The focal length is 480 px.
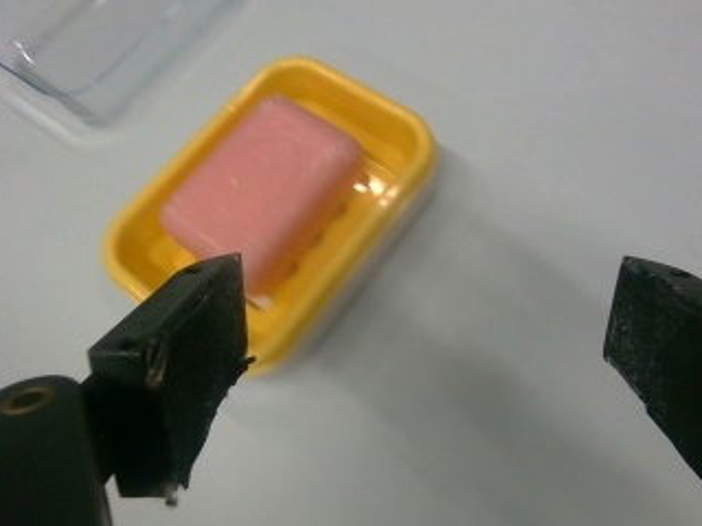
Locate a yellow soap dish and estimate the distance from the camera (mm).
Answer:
(398, 130), 207 mm

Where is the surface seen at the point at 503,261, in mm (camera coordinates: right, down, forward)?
(69, -1, 210)

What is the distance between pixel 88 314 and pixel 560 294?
8.41 inches

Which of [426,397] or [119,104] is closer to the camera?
[426,397]

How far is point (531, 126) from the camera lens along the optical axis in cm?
23.4

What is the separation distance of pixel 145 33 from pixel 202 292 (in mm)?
275

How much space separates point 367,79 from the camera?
10.11 inches

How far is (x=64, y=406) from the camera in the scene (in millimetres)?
63

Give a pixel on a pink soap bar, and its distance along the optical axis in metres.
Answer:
(259, 191), 0.190 metres

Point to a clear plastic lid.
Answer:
(95, 44)

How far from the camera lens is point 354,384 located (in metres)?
0.20

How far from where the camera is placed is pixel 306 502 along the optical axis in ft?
0.61

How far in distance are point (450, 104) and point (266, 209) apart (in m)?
0.12

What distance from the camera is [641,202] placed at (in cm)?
21.2

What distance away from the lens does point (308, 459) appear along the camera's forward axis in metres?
0.19

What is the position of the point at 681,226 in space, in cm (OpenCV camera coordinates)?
(14.9, -1.6, 20.5)

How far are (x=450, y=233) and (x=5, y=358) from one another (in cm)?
21.1

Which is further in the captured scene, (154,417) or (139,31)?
(139,31)

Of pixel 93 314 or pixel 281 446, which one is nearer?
pixel 281 446

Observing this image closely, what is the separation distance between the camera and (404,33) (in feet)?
0.87
